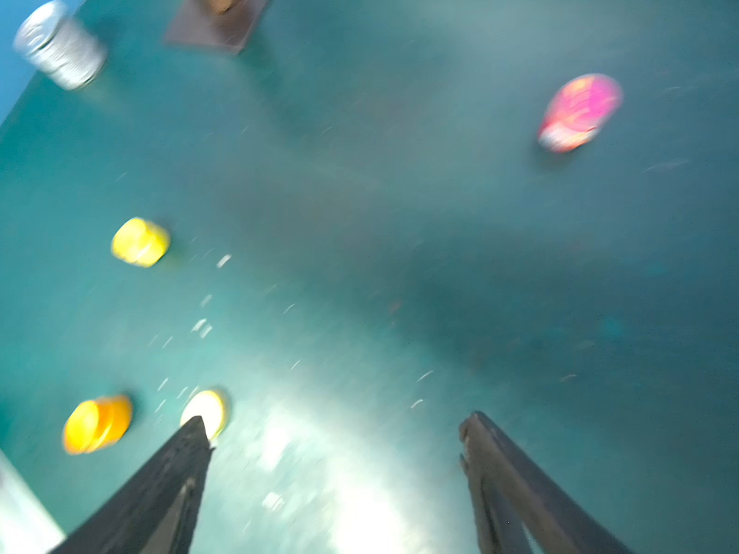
I need the distance between the fingertips and the paint jar near <99, 422>. Give it in meters.

0.266m, roughly.

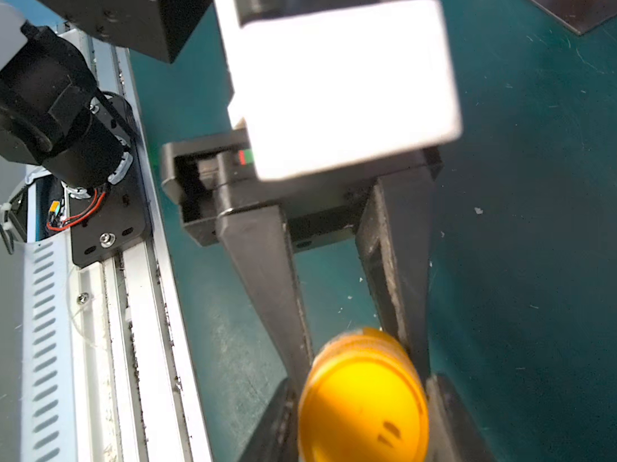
I need the distance between the fingertips and the yellow lid near <364, 428>. Give it in meters.

0.008m, roughly.

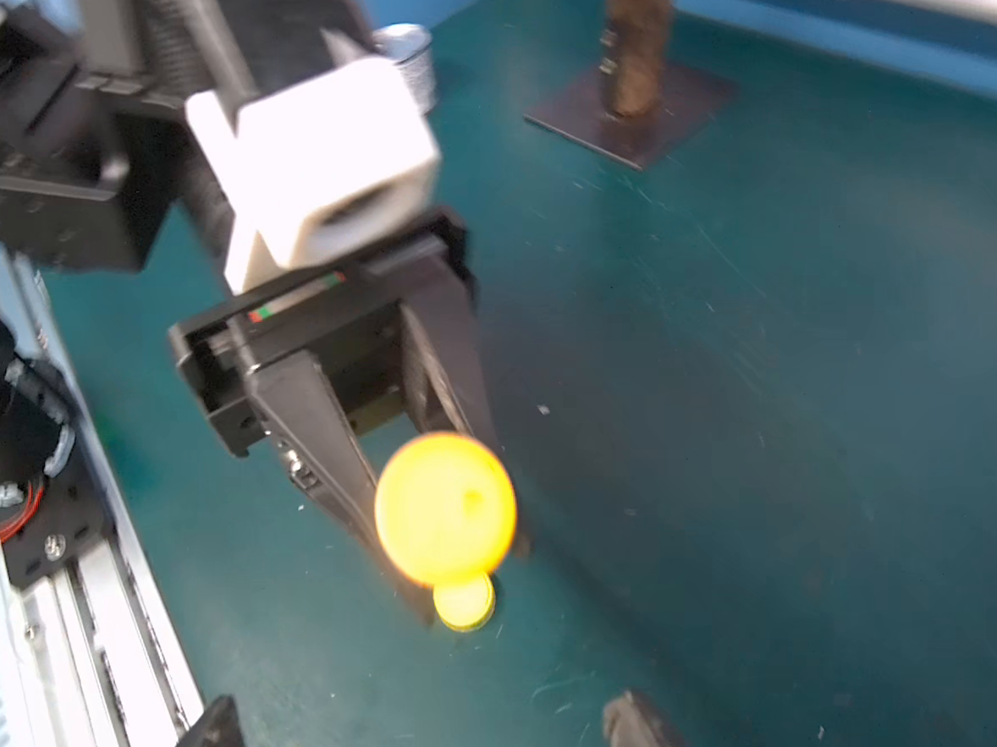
I need the distance between the fingertips and the yellow lid near <444, 497>. Give it in meters.

0.051m, roughly.

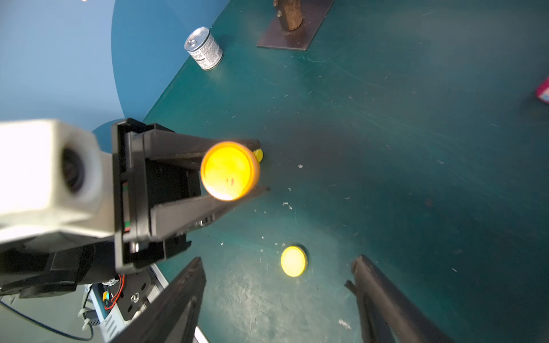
I need the distance between the fingertips and the lid near <229, 168>. Give it in meters.

0.057m, roughly.

